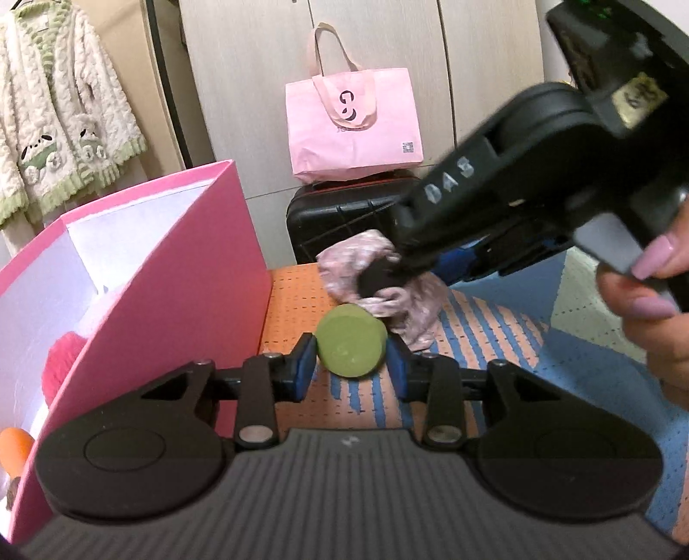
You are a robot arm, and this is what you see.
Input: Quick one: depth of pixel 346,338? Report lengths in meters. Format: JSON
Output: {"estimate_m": 0.152}
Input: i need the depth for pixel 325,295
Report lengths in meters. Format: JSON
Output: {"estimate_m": 0.245}
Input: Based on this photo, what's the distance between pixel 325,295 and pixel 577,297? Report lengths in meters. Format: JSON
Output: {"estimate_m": 0.195}
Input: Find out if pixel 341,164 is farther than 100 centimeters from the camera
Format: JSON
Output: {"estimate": false}
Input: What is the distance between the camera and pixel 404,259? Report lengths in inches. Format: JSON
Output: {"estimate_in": 5.3}
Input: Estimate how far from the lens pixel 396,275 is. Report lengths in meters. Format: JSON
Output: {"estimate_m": 0.153}
